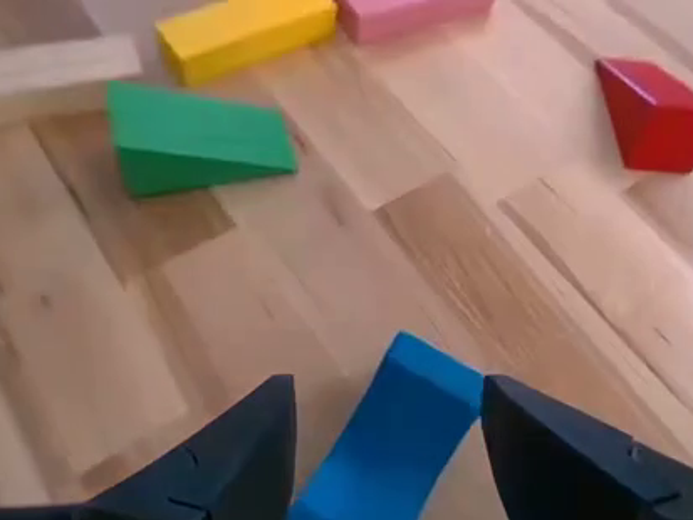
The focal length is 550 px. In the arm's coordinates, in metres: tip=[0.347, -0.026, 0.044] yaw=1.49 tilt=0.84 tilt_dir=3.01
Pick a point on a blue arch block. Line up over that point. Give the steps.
Blue arch block: at (383, 457)
Spot straight below the gripper: (374, 447)
Gap right in the picture ≈ 0.002 m
Gap up in the picture ≈ -0.002 m
Picture right, in the arm's axes = (cos(yaw), sin(yaw)) = (cos(1.49), sin(1.49)) = (0.081, 0.997)
Picture up, in the arm's axes = (-sin(yaw), cos(yaw)) = (-0.997, 0.081)
Move = gap right * picture right + gap up * picture up = 0.002 * (0.081, 0.997) + (-0.002) * (-0.997, 0.081) = (0.002, 0.002) m
Target = tip + move = (0.347, -0.026) + (0.002, 0.002) = (0.349, -0.024) m
Distance to move = sqrt(0.002^2 + 0.002^2) = 0.003 m
Lined up to begin with (within 0.02 m)? 0.003 < 0.02, so yes
